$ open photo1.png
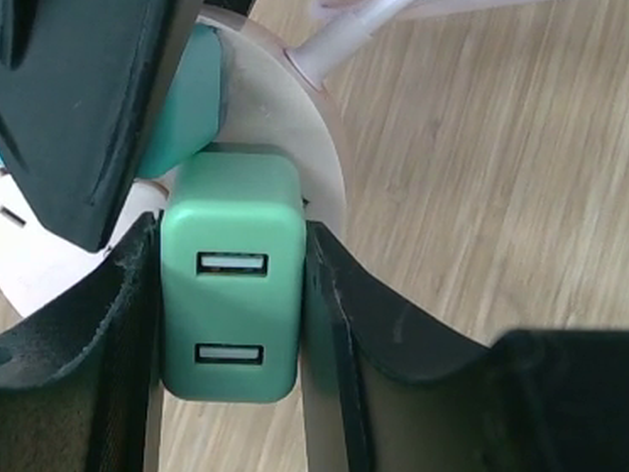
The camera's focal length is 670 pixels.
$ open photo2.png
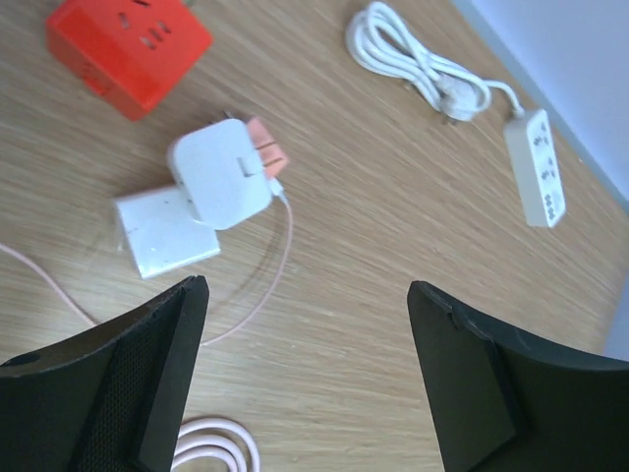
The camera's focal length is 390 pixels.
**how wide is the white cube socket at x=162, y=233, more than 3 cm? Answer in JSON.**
{"answer": true}

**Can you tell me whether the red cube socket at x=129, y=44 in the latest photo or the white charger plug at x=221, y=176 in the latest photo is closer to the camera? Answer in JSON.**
{"answer": "red cube socket"}

